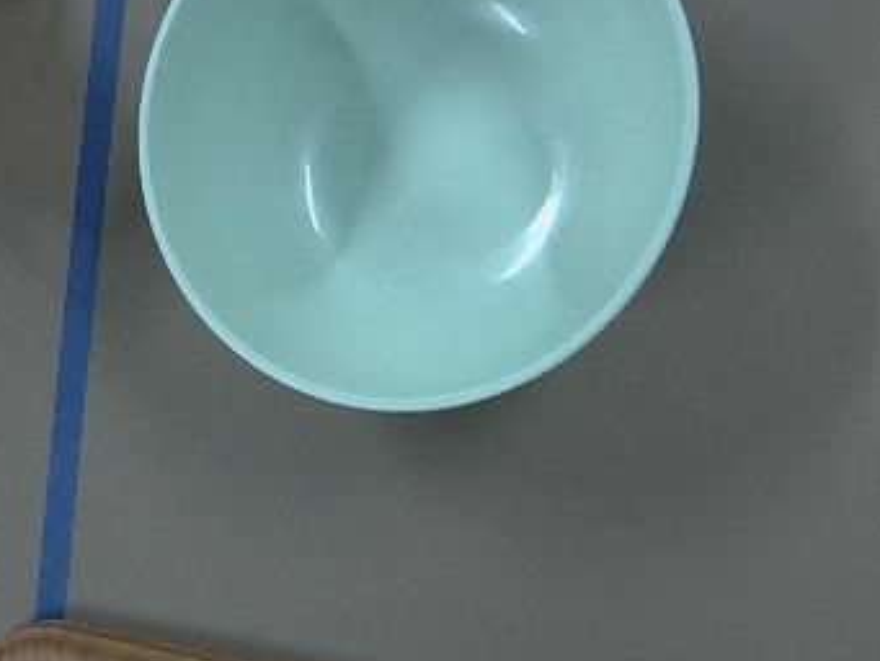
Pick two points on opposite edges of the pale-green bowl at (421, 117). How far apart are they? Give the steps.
Real size: about 13.4 cm
Edge pixels: (140, 122), (695, 122)
Apparent size = 695 - 140 = 555 px
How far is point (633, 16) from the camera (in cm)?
27.9
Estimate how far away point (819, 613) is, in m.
0.30
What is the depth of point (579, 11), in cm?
30.0
